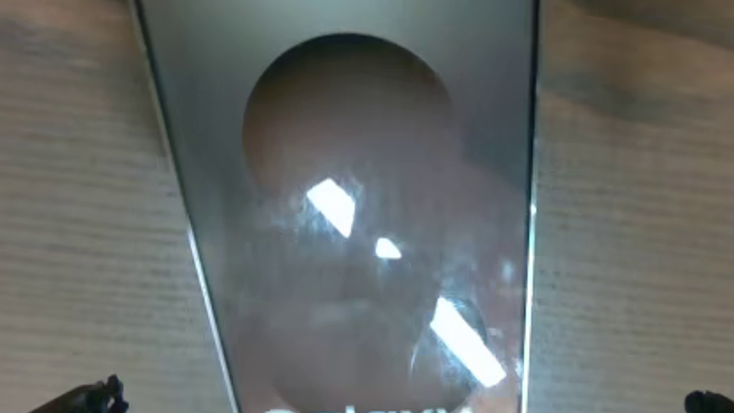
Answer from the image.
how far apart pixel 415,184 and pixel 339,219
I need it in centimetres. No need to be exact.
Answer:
roughly 2 cm
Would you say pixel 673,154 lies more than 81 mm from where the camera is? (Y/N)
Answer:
Y
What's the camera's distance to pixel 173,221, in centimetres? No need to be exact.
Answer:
roughly 14 cm
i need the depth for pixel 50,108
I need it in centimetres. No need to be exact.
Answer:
roughly 13 cm
